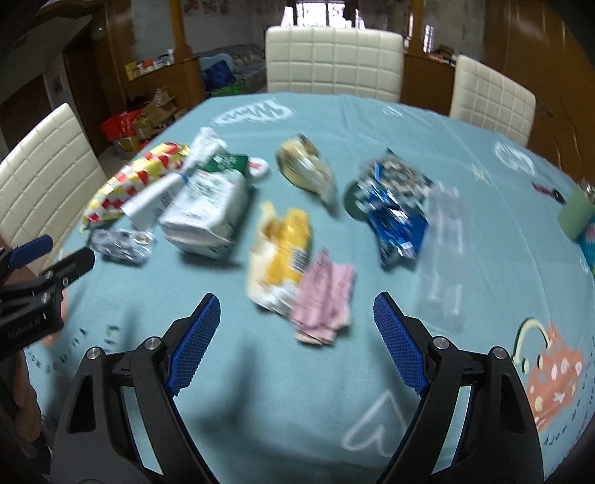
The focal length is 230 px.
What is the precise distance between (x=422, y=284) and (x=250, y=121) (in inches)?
14.81

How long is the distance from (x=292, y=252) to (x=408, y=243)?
0.093 meters

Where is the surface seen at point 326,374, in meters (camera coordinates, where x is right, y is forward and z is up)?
(0.019, 0.129, -0.087)

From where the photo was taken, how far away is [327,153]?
0.950 feet

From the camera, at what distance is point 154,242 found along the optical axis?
0.666 feet

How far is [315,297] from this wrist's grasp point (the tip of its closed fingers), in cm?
1.7

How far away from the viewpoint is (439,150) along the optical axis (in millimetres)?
307

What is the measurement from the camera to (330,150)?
0.294 m

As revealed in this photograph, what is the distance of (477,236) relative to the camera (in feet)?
0.634

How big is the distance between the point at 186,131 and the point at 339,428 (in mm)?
495

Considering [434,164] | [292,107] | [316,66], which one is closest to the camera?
[434,164]

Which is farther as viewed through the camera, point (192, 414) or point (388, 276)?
point (388, 276)

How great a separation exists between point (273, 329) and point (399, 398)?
0.101m

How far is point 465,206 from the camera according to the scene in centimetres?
22.3

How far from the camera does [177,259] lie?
0.189 metres

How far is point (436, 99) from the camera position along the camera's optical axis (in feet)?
4.285

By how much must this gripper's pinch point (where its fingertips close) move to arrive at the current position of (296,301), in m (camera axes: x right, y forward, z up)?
(-0.002, 0.010, -0.002)

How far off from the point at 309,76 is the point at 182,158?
0.482m

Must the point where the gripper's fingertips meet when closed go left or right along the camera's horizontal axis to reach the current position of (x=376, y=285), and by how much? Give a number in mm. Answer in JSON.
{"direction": "right", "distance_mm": 61}

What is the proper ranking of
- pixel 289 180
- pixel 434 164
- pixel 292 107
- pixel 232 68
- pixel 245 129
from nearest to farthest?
pixel 289 180 < pixel 434 164 < pixel 245 129 < pixel 292 107 < pixel 232 68

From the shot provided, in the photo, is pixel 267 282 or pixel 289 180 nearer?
pixel 267 282

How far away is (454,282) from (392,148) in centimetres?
23.1

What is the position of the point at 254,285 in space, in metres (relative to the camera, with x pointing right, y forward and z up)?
(-0.029, 0.155, -0.032)

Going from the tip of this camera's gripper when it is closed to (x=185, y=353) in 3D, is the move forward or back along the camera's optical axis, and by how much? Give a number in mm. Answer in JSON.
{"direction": "back", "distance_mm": 58}

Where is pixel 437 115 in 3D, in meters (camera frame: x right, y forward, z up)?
(0.350, 0.431, 0.308)

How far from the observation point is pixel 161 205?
0.218 m

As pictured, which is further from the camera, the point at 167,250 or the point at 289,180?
the point at 289,180
